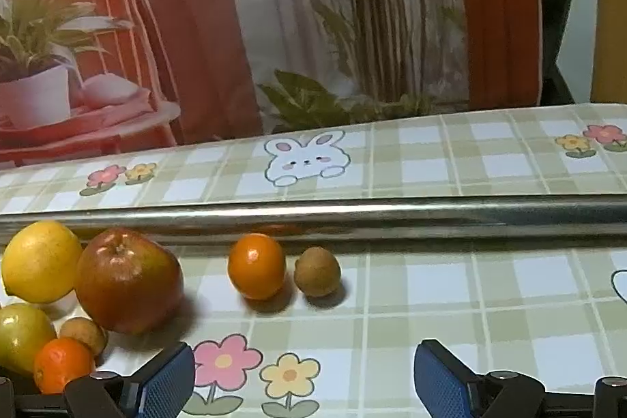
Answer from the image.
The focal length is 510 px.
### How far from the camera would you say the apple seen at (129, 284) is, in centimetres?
approx. 27.4 centimetres

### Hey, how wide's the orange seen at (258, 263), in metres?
approx. 0.035 metres

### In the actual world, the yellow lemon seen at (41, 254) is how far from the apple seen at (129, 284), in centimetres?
approx. 9.0 centimetres

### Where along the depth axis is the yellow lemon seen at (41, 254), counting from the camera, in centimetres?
approx. 31.3 centimetres

